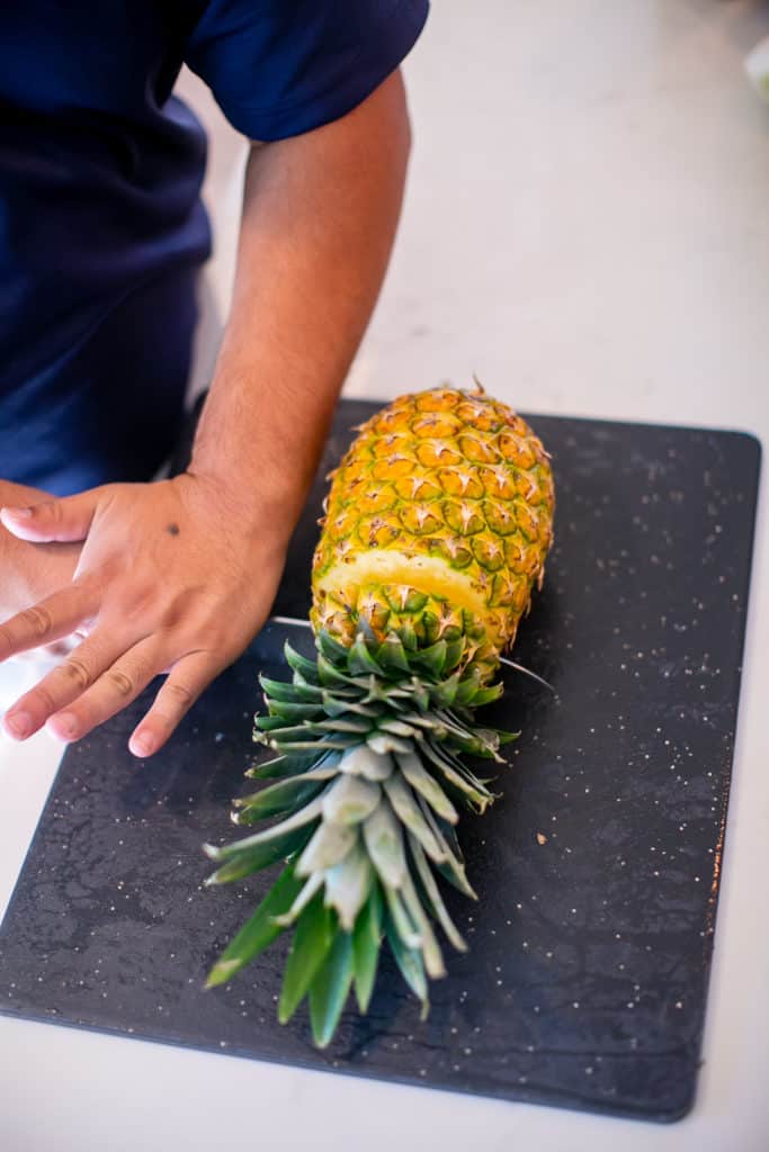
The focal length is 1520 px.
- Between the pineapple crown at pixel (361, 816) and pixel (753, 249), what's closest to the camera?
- the pineapple crown at pixel (361, 816)
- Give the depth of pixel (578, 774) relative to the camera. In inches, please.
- 29.2in
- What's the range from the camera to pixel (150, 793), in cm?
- 77.1cm
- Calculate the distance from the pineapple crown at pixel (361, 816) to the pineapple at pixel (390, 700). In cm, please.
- 6.0cm
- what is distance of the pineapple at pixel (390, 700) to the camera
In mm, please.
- 657mm
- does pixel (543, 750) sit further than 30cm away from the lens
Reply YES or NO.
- YES
